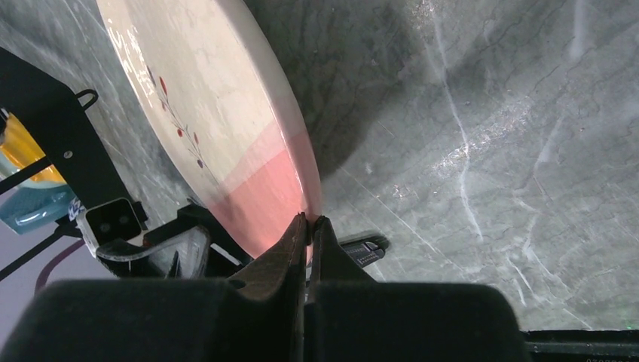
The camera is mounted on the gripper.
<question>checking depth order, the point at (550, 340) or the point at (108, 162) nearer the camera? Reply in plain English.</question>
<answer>That would be the point at (550, 340).</answer>
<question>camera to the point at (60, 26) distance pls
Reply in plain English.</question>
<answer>I'd say 11.2 inches.</answer>
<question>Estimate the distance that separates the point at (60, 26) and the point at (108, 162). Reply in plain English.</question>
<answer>Estimated: 5.9 inches.</answer>
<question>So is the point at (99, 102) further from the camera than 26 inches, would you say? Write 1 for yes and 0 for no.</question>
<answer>0</answer>
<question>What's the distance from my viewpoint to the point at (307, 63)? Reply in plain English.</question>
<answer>The camera is 6.6 inches from the point at (307, 63).</answer>
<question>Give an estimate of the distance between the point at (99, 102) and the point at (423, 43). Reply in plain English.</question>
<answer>13.9 inches</answer>
